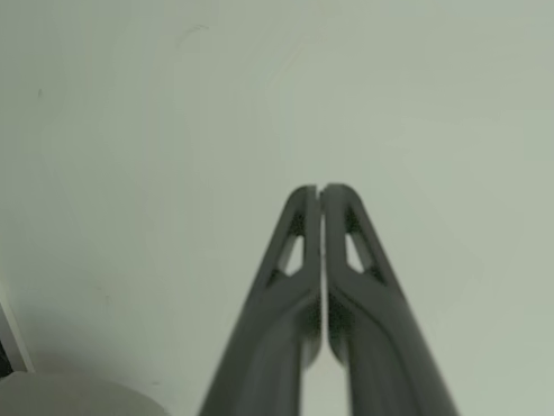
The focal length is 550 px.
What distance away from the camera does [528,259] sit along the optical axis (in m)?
0.697

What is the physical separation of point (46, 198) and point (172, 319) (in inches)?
9.61

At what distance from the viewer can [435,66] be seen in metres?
0.560

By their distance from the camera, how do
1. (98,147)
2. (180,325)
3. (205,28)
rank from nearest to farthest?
(205,28) → (98,147) → (180,325)

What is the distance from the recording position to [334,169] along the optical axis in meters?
0.641

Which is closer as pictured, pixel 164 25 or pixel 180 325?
pixel 164 25

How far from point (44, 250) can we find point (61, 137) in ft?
0.589

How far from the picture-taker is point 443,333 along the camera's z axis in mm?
783

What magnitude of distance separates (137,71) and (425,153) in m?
0.333

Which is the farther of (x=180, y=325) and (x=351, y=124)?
(x=180, y=325)

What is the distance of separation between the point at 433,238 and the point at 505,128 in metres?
0.168

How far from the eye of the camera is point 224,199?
2.226 ft

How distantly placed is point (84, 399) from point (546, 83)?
662mm

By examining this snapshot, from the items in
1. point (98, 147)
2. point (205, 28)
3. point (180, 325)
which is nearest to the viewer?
point (205, 28)

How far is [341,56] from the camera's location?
56.1 centimetres

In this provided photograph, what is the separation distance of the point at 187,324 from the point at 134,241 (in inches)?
6.23

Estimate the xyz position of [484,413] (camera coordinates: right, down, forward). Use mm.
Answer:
(330, 324, 879)

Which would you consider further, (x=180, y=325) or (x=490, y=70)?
(x=180, y=325)

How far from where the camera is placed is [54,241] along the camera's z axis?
738 mm

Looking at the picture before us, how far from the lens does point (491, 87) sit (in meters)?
0.567

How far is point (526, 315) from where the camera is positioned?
0.752 m

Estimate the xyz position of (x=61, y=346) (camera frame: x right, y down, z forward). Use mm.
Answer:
(-321, 206, 858)

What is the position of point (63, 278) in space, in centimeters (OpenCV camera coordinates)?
(-28.9, 9.4, 77.6)
